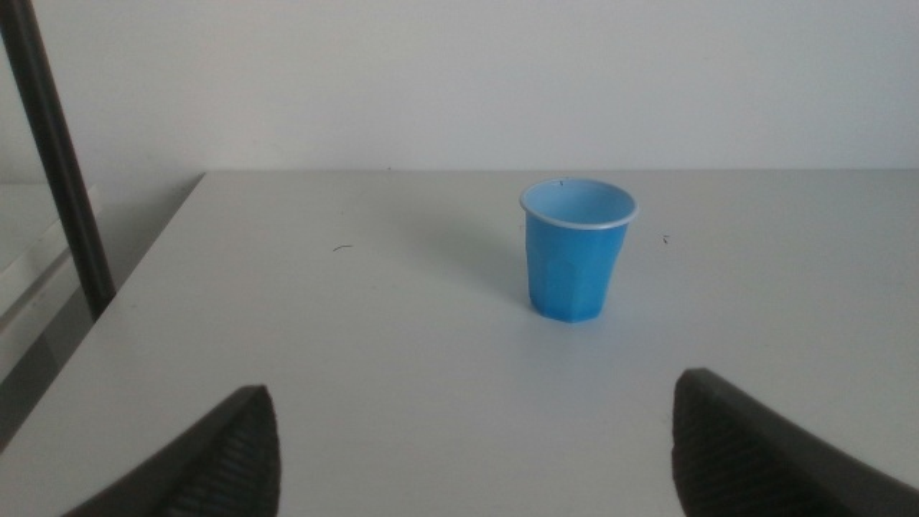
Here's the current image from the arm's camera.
**After rotating the image 180 degrees, does the cup appear to the left of the dark upright bar?**
yes

**If a person looks straight into the lens, is the dark upright bar on their left side relative to the cup?**
no

**Sweeping your gaze down the frame from its upper edge, which would you notice first, the cup or the dark upright bar?**
the dark upright bar

